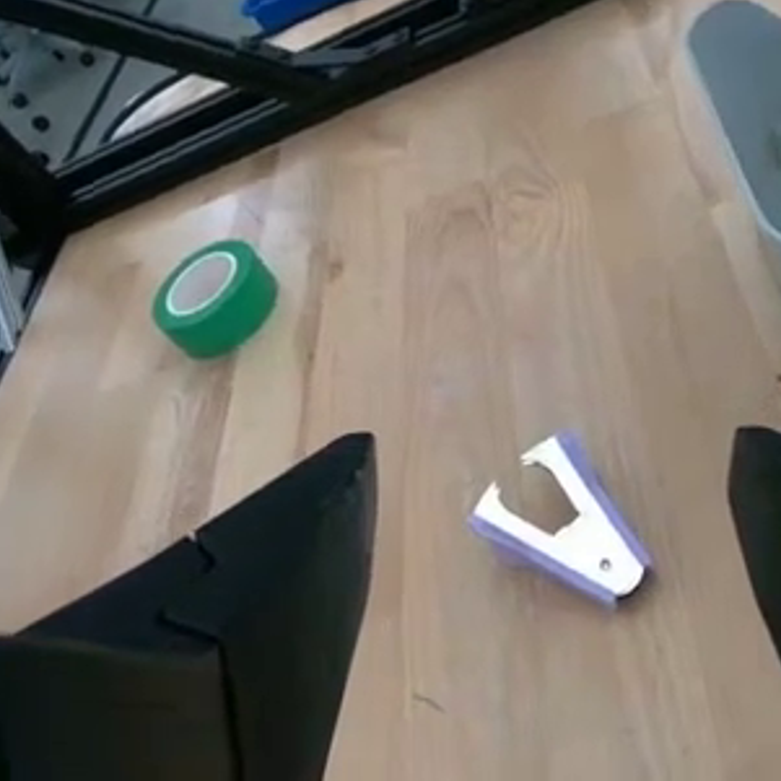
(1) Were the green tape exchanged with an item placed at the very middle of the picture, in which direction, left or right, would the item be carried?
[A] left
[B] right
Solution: A
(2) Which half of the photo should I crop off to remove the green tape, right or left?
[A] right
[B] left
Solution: B
